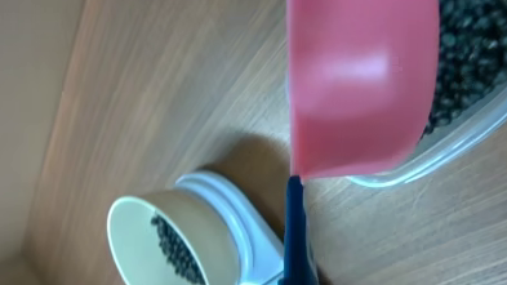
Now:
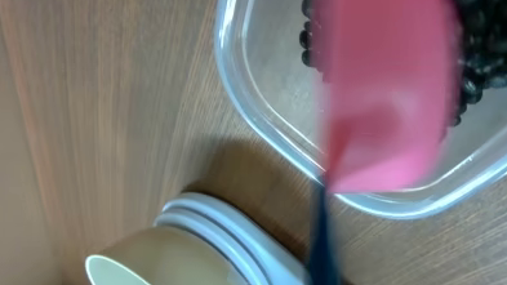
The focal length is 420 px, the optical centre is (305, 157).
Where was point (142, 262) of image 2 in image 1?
[168, 208]
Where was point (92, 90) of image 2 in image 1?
[145, 76]
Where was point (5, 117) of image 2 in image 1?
[50, 81]
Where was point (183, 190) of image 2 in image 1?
[199, 168]
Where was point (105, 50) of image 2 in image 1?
[172, 49]
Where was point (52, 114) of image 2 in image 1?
[96, 87]
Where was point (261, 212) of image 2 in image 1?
[259, 196]
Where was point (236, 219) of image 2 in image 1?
[239, 197]
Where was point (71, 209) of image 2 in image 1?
[74, 174]
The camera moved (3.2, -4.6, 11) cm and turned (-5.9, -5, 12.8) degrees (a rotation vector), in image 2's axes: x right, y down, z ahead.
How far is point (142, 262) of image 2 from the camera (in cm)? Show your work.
Same point in image 1: (168, 208)
Lens distortion: small
Corrected for the turn = (168, 208) rotated by (5.9, 5, -12.8) degrees = (218, 188)
Disparity in x = 218 - 142 = 76 px
Pixels from centre = 218 - 305 = -87 px
Depth = (focal length × move right - pixels from centre × move ahead) / disparity = (420 × 3.2 - (-87) × 11) / 76 = (1344 - (-957)) / 76 = 2301 / 76 = 30.3 cm
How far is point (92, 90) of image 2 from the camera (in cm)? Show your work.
Same point in image 1: (145, 76)
Lens distortion: small
Corrected for the turn = (145, 76) rotated by (5.9, 5, -12.8) degrees = (164, 67)
Disparity in x = 164 - 92 = 72 px
Pixels from centre = 164 - 305 = -141 px
Depth = (focal length × move right - pixels from centre × move ahead) / disparity = (420 × 3.2 - (-141) × 11) / 72 = (1344 - (-1551)) / 72 = 2895 / 72 = 40.2 cm
